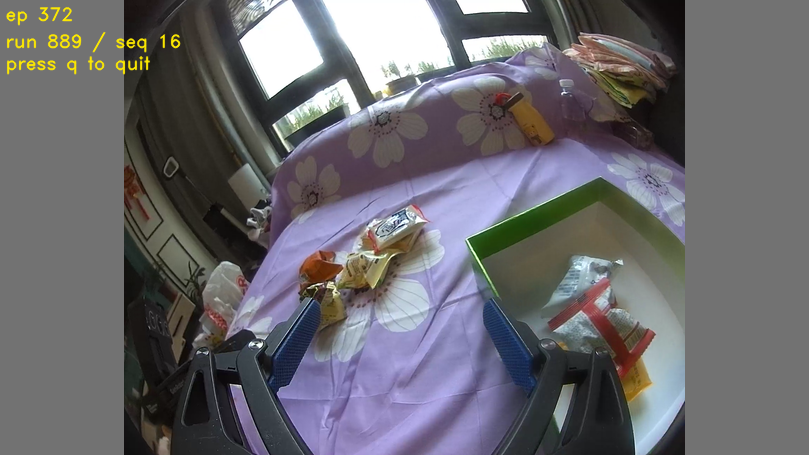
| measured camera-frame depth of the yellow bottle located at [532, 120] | 388mm |
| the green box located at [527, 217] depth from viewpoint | 192mm |
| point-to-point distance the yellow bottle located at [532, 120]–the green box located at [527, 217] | 374mm |
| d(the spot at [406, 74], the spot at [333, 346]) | 1339mm |
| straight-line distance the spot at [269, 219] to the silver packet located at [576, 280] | 797mm |
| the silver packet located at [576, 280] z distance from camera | 142mm |
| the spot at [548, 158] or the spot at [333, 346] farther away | the spot at [548, 158] |
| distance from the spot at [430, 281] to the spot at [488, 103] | 473mm |
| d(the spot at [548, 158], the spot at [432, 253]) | 324mm |
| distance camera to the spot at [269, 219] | 641mm |
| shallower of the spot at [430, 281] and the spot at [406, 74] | the spot at [430, 281] |
